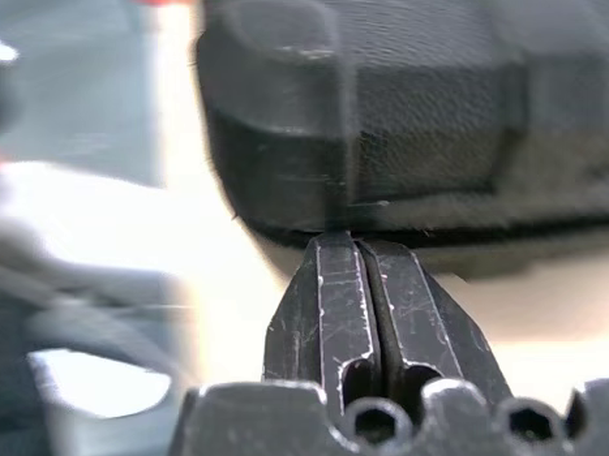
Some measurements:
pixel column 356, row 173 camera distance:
9.2 cm.
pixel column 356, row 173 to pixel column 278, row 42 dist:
2.7 cm.
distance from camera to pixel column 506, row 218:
11.0 cm.
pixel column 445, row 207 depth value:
10.0 cm.
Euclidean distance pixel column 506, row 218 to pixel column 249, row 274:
6.9 cm.
